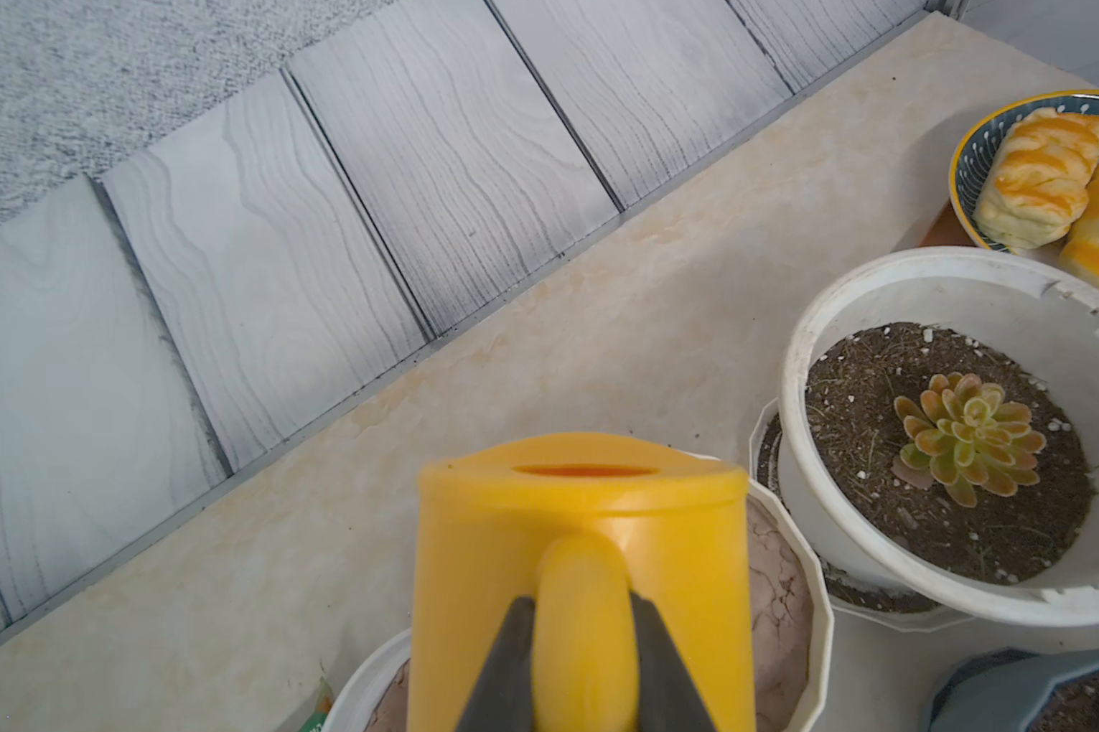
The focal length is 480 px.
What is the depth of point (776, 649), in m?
0.214
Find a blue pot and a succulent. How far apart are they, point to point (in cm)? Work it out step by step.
Blue pot: pixel (993, 693), depth ≈ 21.0 cm
Succulent: pixel (975, 442), depth ≈ 23.6 cm
Gap across the image ≈ 9.9 cm
Depth gap = 23.6 - 21.0 = 2.6 cm
Total distance = sqrt(gap across the image^2 + depth gap^2) = sqrt(9.9^2 + 2.6^2) = 10.2 cm
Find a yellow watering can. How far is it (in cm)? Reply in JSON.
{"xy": [582, 618], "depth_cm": 6.3}
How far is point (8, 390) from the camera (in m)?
0.334
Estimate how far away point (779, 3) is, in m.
0.438
